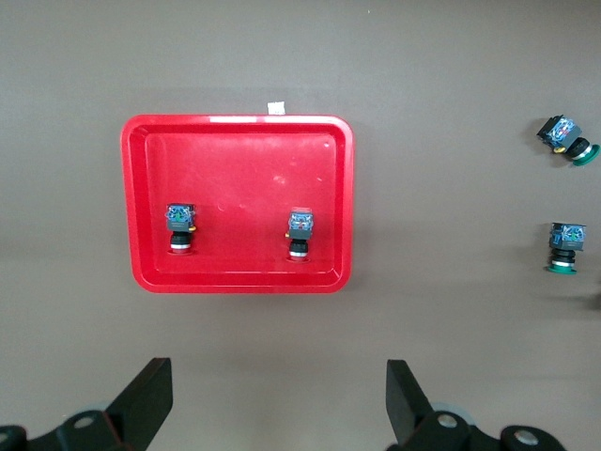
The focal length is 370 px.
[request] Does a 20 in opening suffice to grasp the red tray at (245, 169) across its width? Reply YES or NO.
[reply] YES.
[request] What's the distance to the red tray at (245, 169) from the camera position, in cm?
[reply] I'd estimate 54.7 cm.
